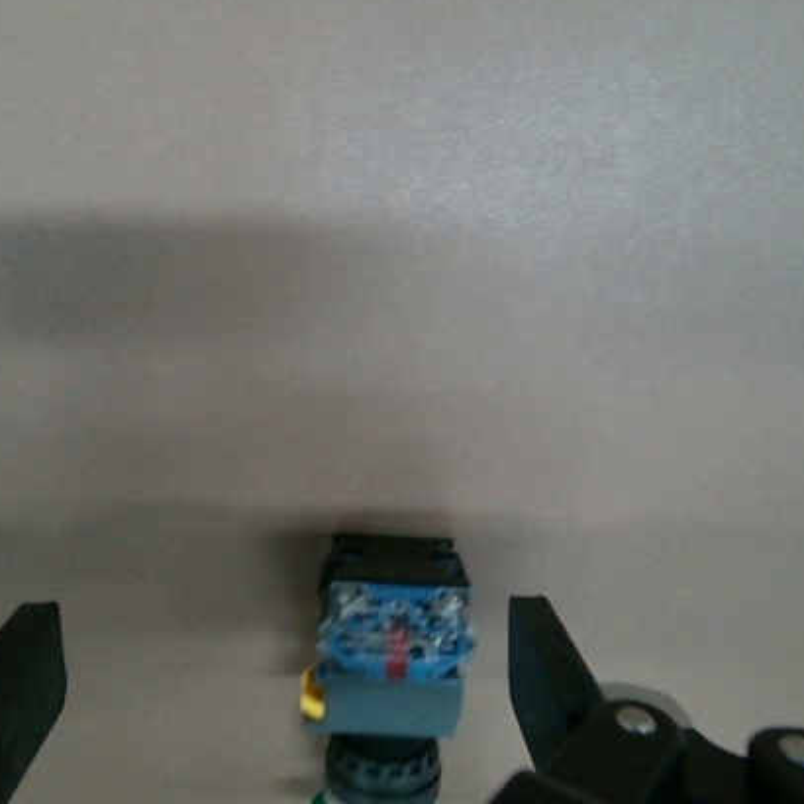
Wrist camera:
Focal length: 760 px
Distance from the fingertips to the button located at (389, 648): 2.8 cm.
